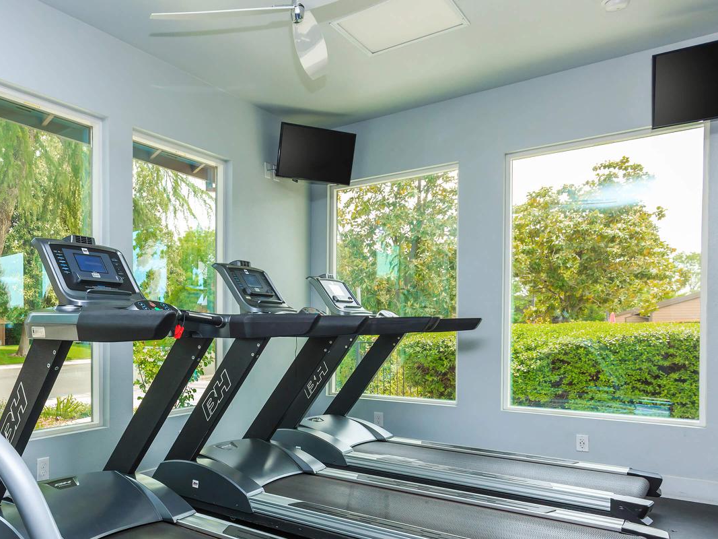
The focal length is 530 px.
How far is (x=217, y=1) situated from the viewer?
3.24m

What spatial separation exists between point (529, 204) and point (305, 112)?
7.27 feet

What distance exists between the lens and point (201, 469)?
2940 mm

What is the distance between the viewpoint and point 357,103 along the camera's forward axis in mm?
4815

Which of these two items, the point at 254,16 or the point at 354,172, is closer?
the point at 254,16

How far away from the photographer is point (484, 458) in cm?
371

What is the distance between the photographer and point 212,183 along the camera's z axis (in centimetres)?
459

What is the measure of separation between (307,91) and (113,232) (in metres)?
2.03

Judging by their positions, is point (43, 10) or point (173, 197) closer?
point (43, 10)

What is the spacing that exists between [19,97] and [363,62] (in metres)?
2.32

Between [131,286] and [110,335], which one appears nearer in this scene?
[110,335]

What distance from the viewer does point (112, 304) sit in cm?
233

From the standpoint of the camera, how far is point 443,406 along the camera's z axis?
4.62 m

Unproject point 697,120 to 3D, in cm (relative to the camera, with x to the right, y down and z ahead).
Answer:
(222, -98, 358)

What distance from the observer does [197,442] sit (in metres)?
2.93

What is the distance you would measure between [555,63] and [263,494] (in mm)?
3664

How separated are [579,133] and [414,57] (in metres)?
1.40

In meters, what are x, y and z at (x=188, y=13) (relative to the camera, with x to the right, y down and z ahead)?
(-0.81, -1.21, 2.50)

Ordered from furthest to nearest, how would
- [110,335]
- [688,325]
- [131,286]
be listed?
[688,325] > [131,286] > [110,335]

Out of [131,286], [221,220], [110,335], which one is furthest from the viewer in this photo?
[221,220]

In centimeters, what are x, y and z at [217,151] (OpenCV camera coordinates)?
(-120, -100, 447)

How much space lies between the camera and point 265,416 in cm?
356

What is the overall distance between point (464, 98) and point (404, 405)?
2.77 m
